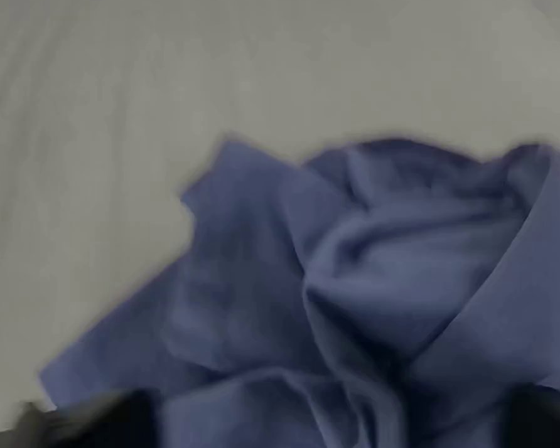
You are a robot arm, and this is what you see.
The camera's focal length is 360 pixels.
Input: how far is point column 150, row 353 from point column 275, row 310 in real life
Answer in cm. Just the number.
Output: 6.0
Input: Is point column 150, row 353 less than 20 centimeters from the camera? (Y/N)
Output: Y
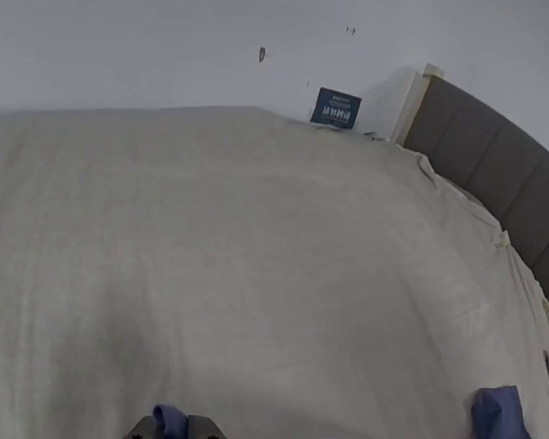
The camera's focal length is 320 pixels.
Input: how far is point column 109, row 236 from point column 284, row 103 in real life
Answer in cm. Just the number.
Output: 80.8
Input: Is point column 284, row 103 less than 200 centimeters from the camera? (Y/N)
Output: Y
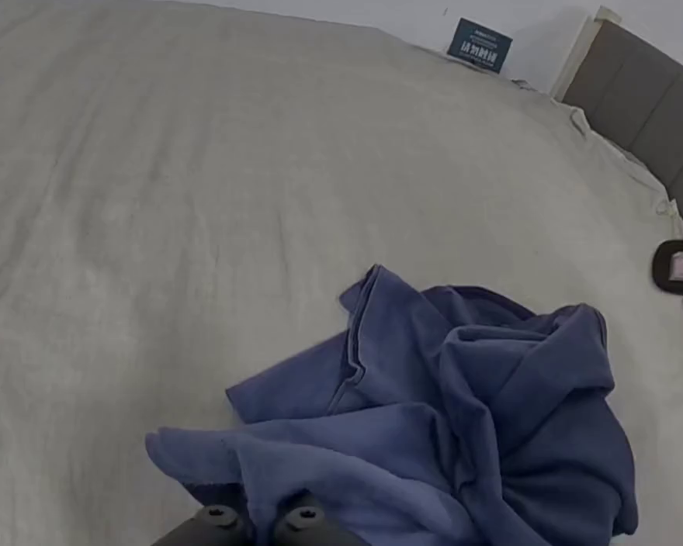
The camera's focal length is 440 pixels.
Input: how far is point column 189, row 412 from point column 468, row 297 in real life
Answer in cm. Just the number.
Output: 24.7
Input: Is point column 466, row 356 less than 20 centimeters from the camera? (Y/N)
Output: N
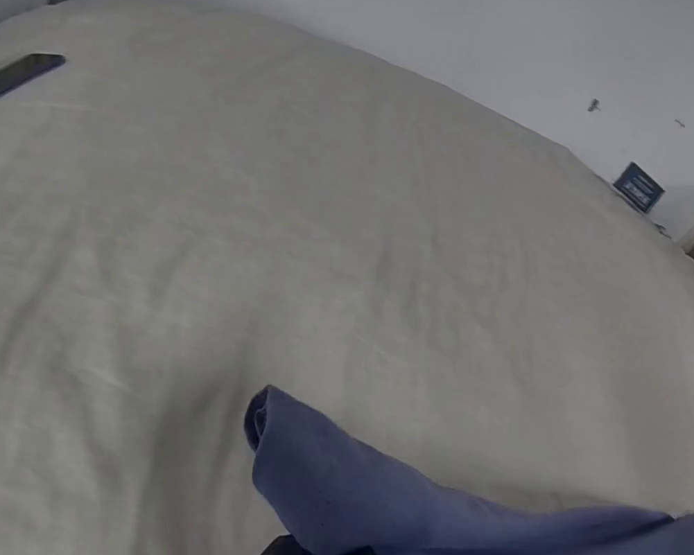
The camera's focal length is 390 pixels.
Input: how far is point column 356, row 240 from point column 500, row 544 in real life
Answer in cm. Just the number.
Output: 25.2
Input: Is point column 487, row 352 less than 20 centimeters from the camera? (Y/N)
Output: N
